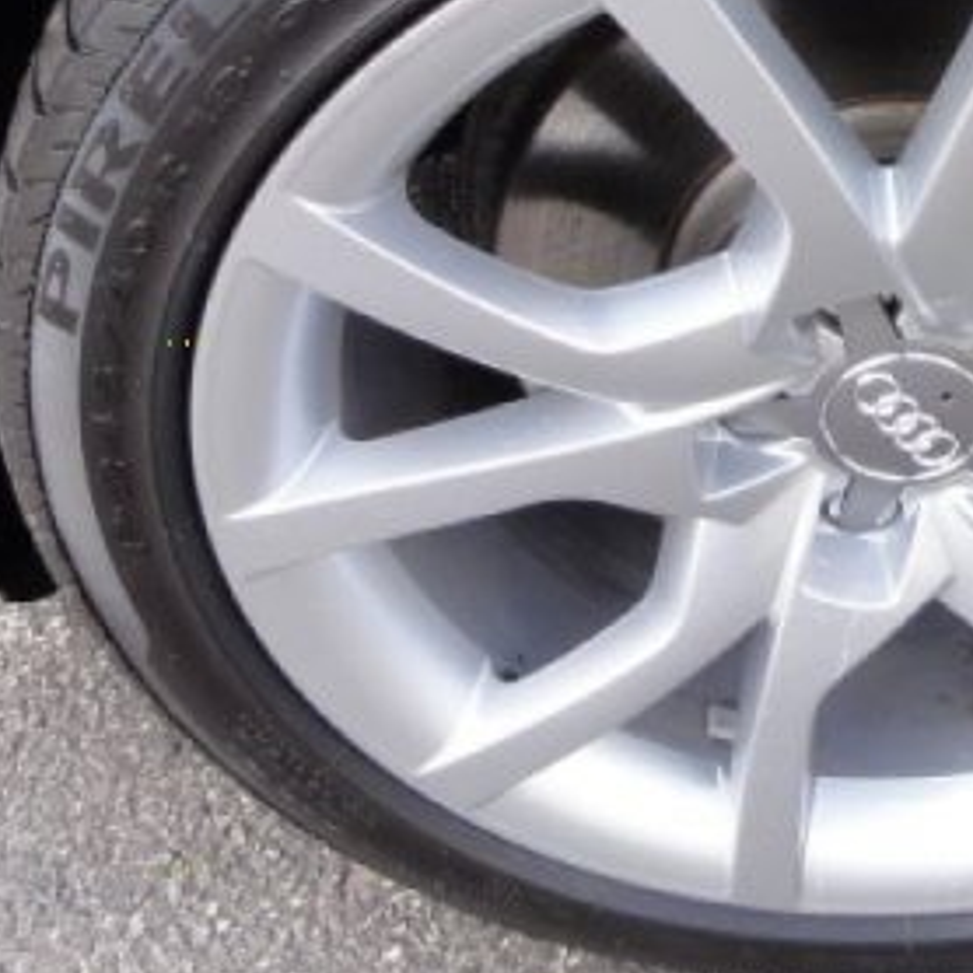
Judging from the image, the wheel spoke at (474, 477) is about 0.18 m long.
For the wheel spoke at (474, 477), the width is 0.04 m.
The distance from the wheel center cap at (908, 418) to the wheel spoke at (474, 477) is 0.16 m.
